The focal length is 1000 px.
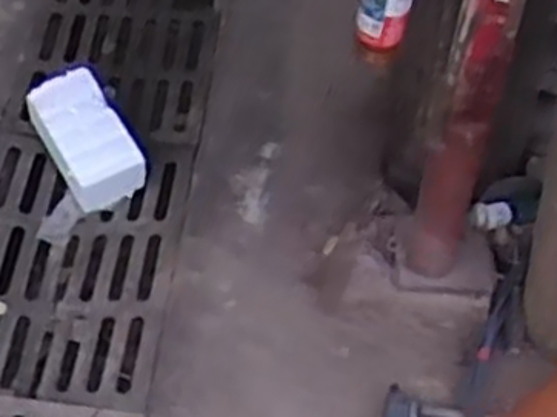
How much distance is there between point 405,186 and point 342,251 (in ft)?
0.65

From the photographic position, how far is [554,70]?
2.14 meters

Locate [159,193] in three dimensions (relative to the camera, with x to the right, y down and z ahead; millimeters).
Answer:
(-246, -30, 2071)

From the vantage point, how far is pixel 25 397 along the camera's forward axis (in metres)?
1.69

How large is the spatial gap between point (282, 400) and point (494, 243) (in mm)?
501

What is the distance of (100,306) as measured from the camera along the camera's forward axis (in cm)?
185.6

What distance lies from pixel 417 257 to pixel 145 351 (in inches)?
20.47

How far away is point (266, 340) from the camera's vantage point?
1.73 m

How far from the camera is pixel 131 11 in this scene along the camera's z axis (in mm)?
2650

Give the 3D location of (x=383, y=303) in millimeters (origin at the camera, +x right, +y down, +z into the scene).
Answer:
(186, 170, 1774)

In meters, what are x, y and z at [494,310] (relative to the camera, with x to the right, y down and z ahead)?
(0.376, 0.178, 1.749)

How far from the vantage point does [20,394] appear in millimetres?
1691

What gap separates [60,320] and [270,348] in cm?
42.4

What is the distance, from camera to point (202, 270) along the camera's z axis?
1.85 meters

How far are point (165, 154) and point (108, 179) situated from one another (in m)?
0.13

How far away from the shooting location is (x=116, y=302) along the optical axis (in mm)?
1858

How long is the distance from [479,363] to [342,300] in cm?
26.1

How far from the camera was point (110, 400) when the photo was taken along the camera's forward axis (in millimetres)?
1694
